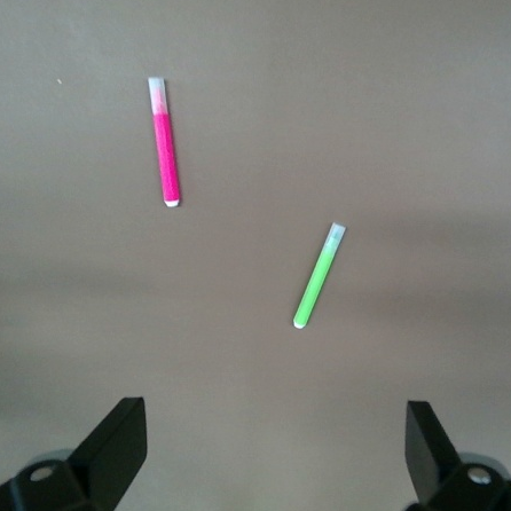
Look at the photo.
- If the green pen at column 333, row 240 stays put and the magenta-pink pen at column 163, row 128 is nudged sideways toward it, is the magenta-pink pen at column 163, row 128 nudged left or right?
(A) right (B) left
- A
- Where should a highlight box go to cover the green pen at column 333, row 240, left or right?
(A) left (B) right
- B
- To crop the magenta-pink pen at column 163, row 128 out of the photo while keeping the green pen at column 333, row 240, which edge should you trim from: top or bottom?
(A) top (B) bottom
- A
